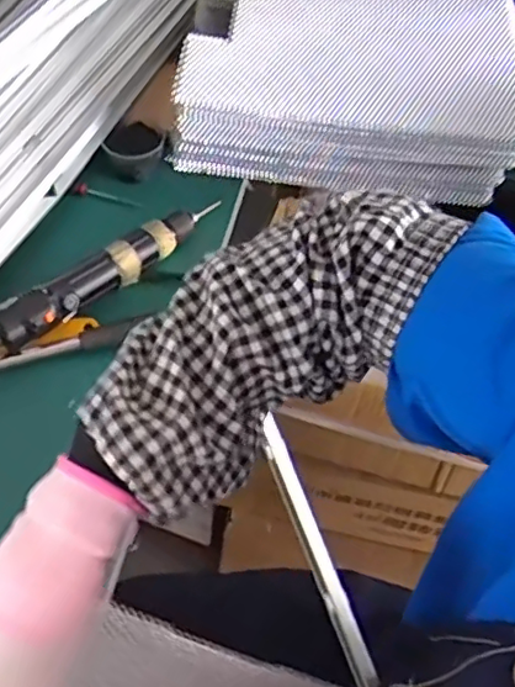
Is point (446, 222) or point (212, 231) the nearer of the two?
point (446, 222)

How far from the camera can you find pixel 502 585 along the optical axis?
0.297 metres

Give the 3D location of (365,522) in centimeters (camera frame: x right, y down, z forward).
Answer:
(14.7, 24.4, 95.6)

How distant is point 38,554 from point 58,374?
0.333m

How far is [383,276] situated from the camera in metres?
0.347

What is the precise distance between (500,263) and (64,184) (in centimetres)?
45.7

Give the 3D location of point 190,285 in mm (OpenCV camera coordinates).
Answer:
(-37, -32, 373)

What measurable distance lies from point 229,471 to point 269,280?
102mm

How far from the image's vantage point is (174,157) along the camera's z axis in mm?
719

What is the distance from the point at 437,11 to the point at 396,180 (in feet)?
0.603

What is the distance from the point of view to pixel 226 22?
71.0cm

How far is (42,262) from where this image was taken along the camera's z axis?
27.21 inches

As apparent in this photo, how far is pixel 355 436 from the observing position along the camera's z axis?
0.764m

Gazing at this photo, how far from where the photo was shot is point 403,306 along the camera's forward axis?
1.119ft

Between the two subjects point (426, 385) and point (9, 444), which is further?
point (9, 444)

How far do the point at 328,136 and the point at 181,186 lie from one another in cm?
16.2

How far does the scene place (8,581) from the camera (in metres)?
0.302

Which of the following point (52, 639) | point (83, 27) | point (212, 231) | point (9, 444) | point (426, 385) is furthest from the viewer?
point (83, 27)

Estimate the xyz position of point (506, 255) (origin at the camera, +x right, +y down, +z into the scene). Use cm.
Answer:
(12.0, -4.2, 33.5)

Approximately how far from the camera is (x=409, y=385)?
33.8 centimetres

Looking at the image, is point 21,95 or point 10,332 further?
point 21,95

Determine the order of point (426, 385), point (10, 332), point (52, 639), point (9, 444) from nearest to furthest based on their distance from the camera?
point (52, 639), point (426, 385), point (10, 332), point (9, 444)

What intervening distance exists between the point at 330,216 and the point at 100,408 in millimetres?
162
